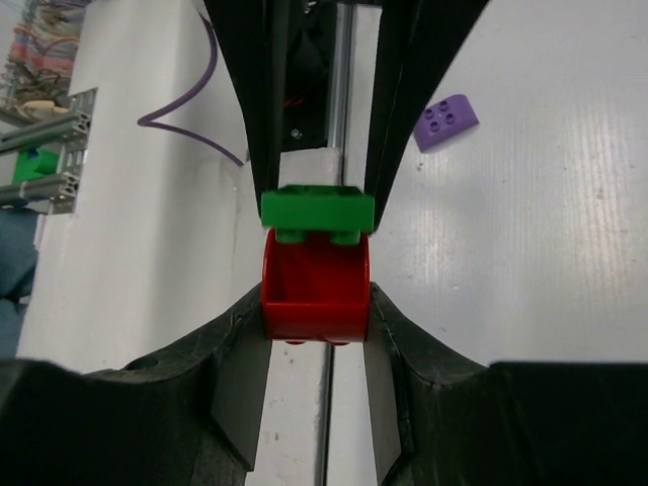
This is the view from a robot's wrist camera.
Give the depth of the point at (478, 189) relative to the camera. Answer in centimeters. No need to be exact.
38 cm
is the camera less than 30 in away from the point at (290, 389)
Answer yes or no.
Yes
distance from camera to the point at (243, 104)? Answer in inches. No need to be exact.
4 in
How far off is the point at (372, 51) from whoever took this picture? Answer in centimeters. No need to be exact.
47 cm
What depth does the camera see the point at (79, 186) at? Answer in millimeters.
692 mm
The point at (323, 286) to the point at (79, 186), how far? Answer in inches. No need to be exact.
29 in
